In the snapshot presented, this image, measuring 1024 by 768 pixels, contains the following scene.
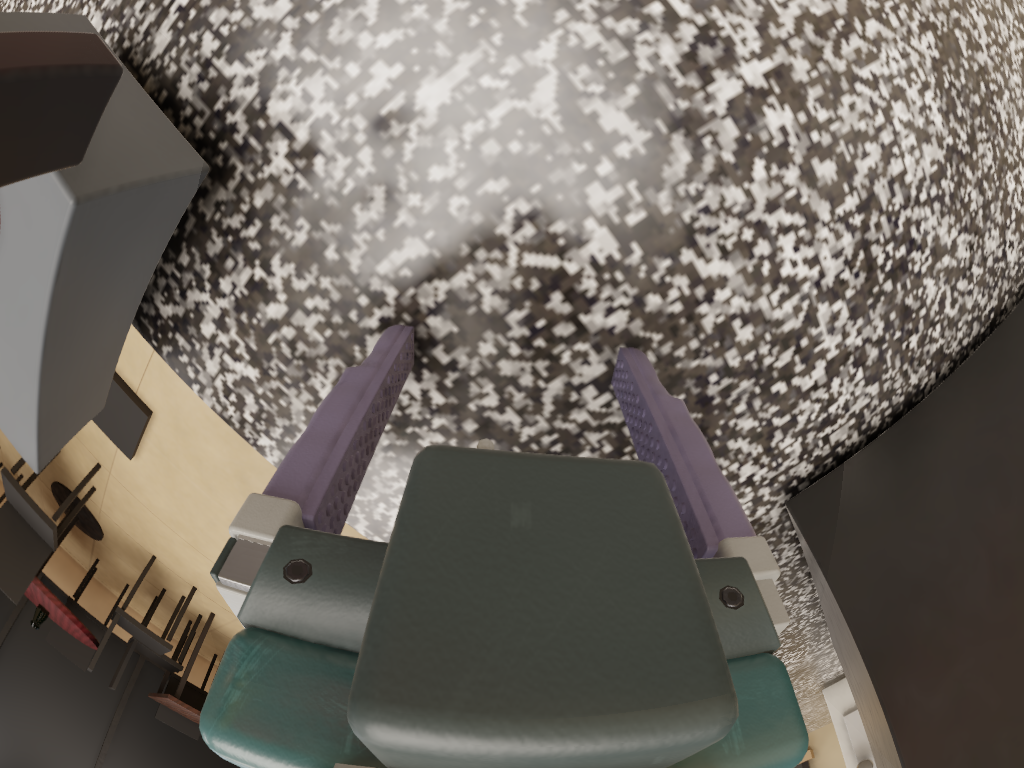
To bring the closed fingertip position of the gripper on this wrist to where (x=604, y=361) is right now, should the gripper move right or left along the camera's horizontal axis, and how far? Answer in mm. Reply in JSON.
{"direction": "right", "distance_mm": 36}

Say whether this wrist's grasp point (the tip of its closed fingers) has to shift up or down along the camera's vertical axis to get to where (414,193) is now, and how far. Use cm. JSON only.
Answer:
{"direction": "up", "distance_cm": 5.5}

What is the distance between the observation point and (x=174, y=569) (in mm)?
1956

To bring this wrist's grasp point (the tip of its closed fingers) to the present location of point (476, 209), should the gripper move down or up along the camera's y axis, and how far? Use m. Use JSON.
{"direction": "up", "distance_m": 0.049}

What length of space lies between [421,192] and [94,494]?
9.984ft

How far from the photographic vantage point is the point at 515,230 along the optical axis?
0.473 feet

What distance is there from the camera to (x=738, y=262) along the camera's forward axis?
0.480ft

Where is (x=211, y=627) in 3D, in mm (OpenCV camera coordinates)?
(-2363, 1915, 2388)

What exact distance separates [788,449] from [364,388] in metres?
0.208

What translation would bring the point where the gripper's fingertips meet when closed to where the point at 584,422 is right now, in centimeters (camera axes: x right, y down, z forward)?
(3.0, 2.8, 1.7)

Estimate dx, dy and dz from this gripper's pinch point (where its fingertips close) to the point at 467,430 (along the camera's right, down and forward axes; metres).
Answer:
(-0.021, 0.032, 0.021)

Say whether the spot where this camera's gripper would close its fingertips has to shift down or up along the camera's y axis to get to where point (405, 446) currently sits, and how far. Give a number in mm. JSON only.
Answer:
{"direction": "down", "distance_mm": 41}

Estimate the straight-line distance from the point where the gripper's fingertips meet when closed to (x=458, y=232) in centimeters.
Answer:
5.3

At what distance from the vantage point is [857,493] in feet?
0.552

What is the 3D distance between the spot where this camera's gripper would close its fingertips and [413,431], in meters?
0.061

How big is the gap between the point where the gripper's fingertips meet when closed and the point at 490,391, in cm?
2.1

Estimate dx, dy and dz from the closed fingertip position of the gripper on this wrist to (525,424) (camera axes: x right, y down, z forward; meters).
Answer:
(0.004, 0.029, 0.018)

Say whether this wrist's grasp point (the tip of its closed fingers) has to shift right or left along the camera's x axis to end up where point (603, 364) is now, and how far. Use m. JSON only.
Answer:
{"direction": "right", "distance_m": 0.036}

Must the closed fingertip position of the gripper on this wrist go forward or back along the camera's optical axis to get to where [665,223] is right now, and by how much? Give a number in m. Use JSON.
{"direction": "back", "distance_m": 0.028}

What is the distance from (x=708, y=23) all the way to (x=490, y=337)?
14.8 cm
